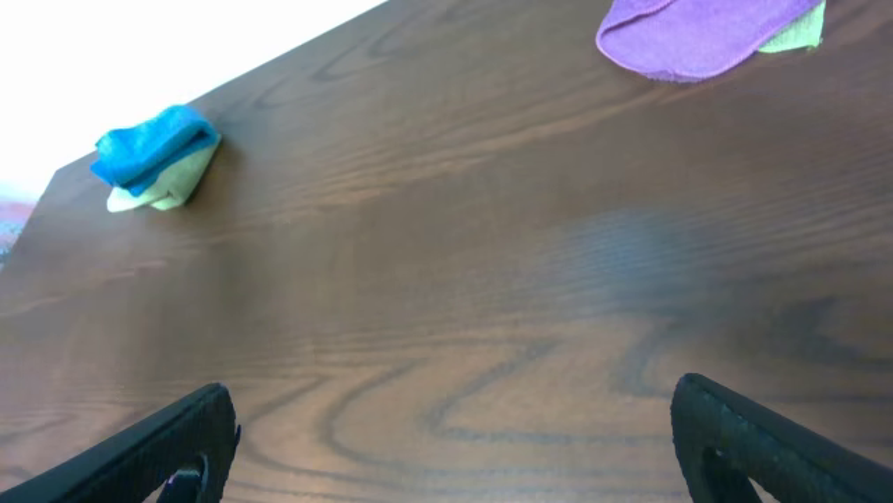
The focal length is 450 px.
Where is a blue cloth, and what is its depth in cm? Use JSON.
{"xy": [141, 148], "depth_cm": 59.6}
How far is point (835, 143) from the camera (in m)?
0.29
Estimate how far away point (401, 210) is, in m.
0.44
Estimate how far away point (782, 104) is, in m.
0.32
